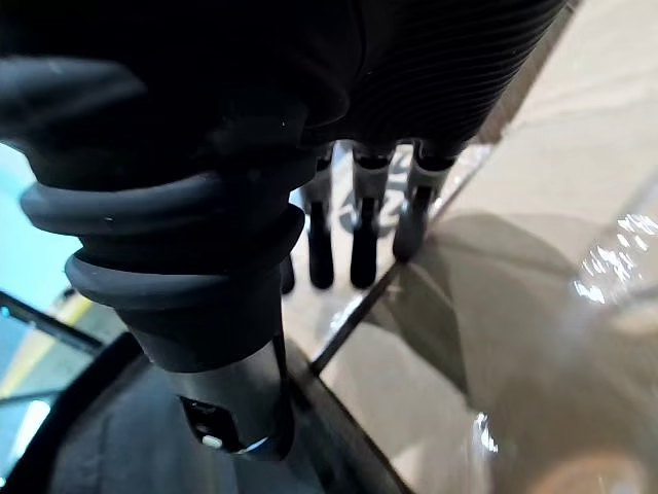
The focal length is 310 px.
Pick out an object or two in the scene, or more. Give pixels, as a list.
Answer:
- housing [103,443]

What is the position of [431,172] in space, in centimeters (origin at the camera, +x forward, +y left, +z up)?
(13.7, -4.9, 3.9)

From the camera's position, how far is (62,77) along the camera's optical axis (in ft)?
0.133

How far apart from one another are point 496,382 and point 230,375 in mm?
111

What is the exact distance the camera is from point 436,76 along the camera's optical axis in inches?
2.85

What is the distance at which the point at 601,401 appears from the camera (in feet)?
0.364

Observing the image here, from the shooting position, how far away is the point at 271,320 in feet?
0.302

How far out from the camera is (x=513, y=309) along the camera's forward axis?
0.145m

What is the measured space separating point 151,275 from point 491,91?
101mm

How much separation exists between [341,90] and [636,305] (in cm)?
14.6

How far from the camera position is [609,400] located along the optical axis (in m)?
0.110

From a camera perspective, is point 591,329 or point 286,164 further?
point 591,329

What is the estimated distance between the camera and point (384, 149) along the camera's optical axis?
0.114 meters

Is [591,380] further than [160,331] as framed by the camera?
Yes

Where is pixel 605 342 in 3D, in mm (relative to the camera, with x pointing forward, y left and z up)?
(120, -111, -32)

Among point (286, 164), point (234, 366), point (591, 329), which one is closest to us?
point (286, 164)

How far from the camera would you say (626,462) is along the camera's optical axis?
0.098 metres
